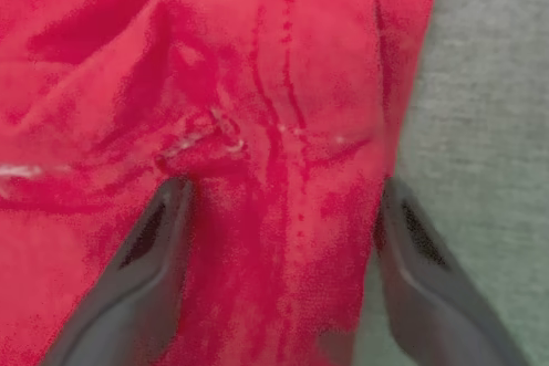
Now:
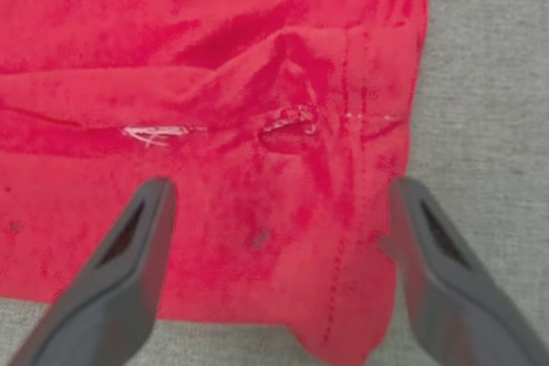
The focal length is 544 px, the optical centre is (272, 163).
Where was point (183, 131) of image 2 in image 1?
[40, 156]
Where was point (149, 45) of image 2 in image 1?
[9, 19]
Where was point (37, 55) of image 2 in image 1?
out of view
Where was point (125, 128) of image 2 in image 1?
out of view
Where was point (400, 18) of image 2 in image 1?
out of view
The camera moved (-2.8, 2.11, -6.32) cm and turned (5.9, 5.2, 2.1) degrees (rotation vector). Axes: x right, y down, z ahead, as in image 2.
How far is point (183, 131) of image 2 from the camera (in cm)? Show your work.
Match in image 1: (40, 156)
Lens distortion: small
With the camera's turn undone = (40, 156) rotated by (-5.9, -5.2, -2.1) degrees = (-21, 223)
Parallax in x = -21 - 183 = -204 px
Pixels from centre = -21 - 272 = -293 px
Depth = (focal length * move right - pixels from centre * move ahead) / parallax = (544 * (-2.8) - (-293) * (-6.32)) / (-204) = (-1523.2 - 1851.76) / (-204) = -3374.96 / (-204) = 16.5 cm
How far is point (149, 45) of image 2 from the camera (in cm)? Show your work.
Match in image 1: (9, 19)
Lens distortion: small
With the camera's turn undone = (9, 19) rotated by (-5.9, -5.2, -2.1) degrees = (-53, 83)
Parallax in x = -53 - 149 = -202 px
Pixels from centre = -53 - 272 = -325 px
Depth = (focal length * move right - pixels from centre * move ahead) / parallax = (544 * (-2.8) - (-325) * (-6.32)) / (-202) = (-1523.2 - 2054) / (-202) = -3577.2 / (-202) = 17.7 cm
